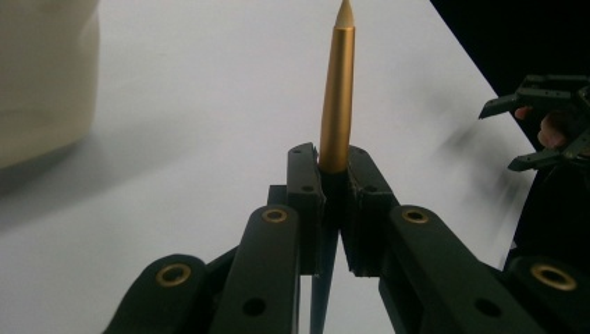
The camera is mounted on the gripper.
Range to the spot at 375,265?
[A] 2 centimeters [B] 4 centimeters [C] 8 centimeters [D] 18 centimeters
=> [C]
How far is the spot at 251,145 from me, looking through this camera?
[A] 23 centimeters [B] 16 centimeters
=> [A]
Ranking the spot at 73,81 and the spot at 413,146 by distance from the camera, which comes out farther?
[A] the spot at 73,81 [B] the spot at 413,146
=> [B]
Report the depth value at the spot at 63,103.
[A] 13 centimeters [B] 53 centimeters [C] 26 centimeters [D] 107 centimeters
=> [A]
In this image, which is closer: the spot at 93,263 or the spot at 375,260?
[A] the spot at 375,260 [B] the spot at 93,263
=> [A]
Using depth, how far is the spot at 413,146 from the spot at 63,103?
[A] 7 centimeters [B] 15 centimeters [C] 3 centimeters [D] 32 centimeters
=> [D]
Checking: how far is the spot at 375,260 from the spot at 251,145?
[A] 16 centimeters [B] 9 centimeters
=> [A]
